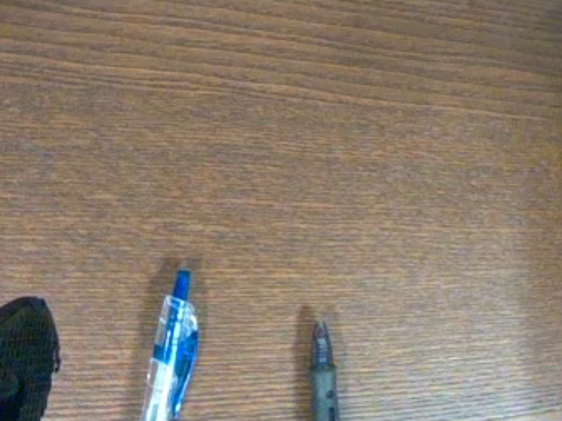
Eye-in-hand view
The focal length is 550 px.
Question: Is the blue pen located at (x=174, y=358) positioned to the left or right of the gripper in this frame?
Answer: Left, judging by the image.

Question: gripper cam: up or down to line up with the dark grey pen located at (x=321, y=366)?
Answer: Down in the wrist-cam view.

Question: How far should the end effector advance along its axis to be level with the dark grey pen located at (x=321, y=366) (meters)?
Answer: The dark grey pen located at (x=321, y=366) is 0.083 m ahead.

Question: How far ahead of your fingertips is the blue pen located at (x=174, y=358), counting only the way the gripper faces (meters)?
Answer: 0.074 m along the approach axis.

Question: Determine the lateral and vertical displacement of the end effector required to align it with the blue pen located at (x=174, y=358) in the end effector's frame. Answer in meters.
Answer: The alignment correction needed for the blue pen located at (x=174, y=358) in the gripper's own frame is 0.056 m to the left and 0.093 m down.

